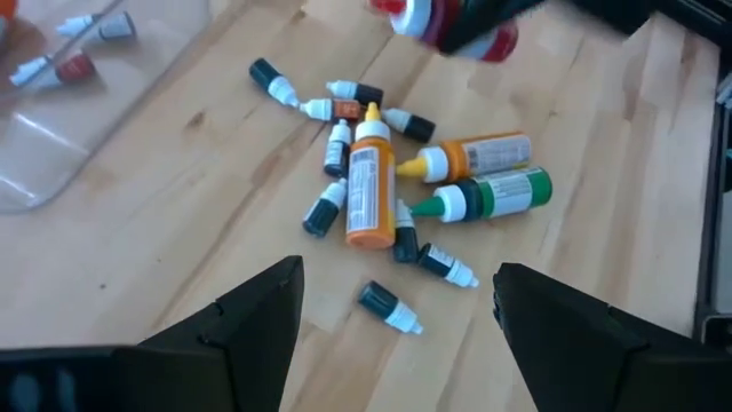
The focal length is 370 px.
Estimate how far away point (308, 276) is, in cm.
26.4
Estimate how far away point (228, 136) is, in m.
0.301
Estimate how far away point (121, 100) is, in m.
0.302
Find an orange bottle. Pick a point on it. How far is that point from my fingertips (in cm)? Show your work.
Where the fingertips would meet: pixel (403, 274), depth ≈ 11.0 cm
Orange bottle: pixel (370, 224), depth ≈ 24.7 cm
Ahead = object depth - fingertip depth = 24.7 - 11.0 = 13.7 cm
Right of the fingertips ≈ -0.9 cm
Down from the fingertips ≈ -0.9 cm
Distance = √(ahead² + right² + down²) = √(13.7² + (-0.9)² + (-0.9)²) = 13.8 cm
